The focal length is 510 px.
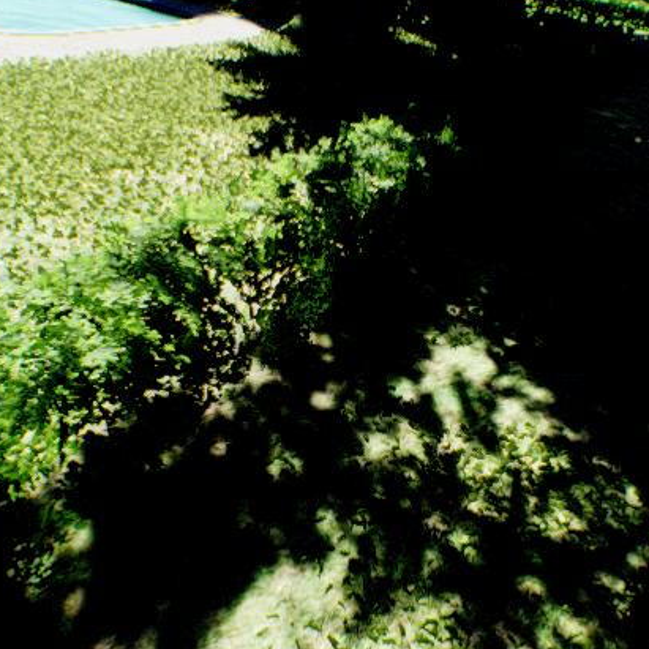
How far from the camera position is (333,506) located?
4315mm

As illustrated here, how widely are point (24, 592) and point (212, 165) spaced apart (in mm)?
8174

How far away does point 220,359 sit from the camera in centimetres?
445

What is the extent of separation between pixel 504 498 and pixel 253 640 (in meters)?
2.41

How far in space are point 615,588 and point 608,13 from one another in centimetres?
5659

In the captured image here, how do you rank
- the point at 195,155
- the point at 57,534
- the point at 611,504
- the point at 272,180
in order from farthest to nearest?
the point at 195,155
the point at 272,180
the point at 611,504
the point at 57,534

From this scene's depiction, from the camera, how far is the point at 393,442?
4.92m

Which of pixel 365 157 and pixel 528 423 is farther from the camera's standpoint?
pixel 365 157

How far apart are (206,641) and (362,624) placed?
3.55 ft

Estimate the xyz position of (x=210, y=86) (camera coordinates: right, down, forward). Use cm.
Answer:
(-301, -642, 1427)

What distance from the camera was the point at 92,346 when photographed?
334 cm

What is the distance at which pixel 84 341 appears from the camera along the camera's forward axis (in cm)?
332

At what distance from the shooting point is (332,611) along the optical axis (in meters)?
3.58

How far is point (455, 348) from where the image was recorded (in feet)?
20.3

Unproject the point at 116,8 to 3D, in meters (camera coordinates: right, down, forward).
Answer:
(-9.58, -14.65, 25.04)

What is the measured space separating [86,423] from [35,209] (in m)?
4.78

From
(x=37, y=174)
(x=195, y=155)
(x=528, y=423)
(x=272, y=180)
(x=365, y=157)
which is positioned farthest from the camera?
(x=195, y=155)

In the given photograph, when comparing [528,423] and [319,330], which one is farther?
[319,330]

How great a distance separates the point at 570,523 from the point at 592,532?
7.2 inches

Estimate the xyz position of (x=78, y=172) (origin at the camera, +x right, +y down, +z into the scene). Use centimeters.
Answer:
(-418, -257, 912)

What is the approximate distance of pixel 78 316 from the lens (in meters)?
3.49

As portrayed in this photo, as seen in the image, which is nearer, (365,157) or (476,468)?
(476,468)

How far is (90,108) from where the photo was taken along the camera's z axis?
11.8 meters
